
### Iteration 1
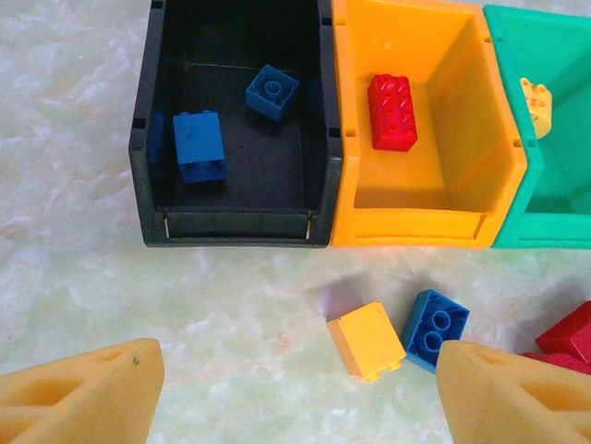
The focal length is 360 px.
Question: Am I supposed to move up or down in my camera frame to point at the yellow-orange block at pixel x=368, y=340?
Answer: Needs to go down.

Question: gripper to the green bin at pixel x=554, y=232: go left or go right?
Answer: Should be right.

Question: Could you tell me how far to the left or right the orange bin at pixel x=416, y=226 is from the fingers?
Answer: About 7.9 cm to the right, I think.

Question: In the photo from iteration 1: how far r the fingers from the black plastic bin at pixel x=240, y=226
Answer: Roughly 14.5 cm.

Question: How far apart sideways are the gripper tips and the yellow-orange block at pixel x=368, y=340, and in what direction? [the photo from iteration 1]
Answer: 4.2 cm to the right, approximately.


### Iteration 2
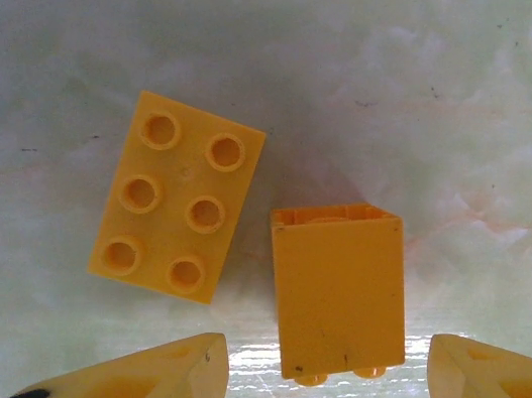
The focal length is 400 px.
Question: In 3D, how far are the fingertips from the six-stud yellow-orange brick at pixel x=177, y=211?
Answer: My estimate: 4.7 cm.

